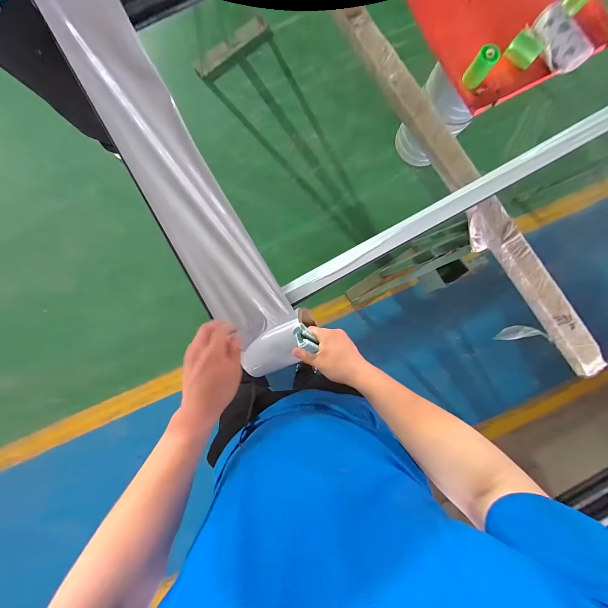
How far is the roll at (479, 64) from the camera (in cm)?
78.5
